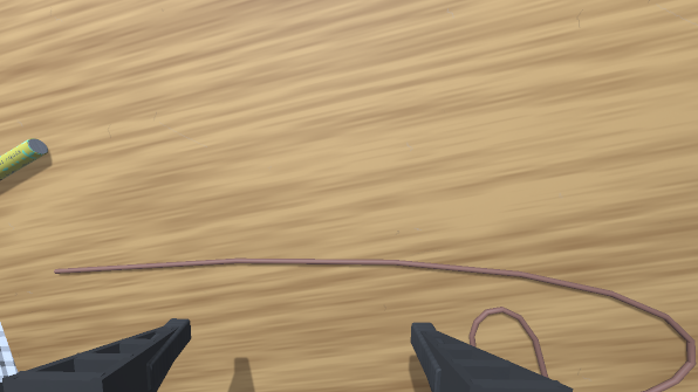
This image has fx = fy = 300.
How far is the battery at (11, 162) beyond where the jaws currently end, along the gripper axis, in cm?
5.4 cm

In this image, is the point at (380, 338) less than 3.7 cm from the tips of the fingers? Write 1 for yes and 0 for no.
0

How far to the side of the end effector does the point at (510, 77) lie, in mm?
right: 99 mm

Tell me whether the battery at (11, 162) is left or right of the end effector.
left

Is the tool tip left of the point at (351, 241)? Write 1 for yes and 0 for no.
1

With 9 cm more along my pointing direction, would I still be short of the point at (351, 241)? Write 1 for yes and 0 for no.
0

